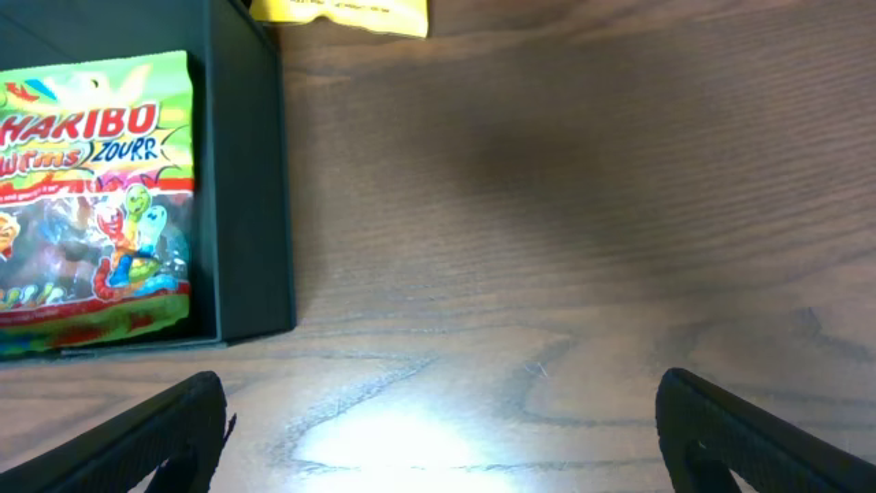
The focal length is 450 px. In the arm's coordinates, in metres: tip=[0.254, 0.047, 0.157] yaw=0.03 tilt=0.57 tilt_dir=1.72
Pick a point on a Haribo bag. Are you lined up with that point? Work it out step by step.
Haribo bag: pixel (96, 115)
Where the gripper would land: (457, 344)
Offset right in the picture ≈ -0.223 m
Offset up in the picture ≈ 0.140 m
Picture right, in the arm's axes = (cos(yaw), sin(yaw)) = (cos(0.03), sin(0.03)) = (1.000, 0.030)
Picture up, in the arm's axes = (-sin(yaw), cos(yaw)) = (-0.030, 1.000)
Move = offset right × picture right + offset up × picture up = -0.223 × (1.000, 0.030) + 0.140 × (-0.030, 1.000) = (-0.227, 0.133) m
Goal = tip + move = (0.254, 0.047) + (-0.227, 0.133) = (0.027, 0.180) m
Distance to move = √((-0.227)² + 0.133²) = 0.263 m
Lined up (within 0.02 m)? 0.263 ≥ 0.02, so no
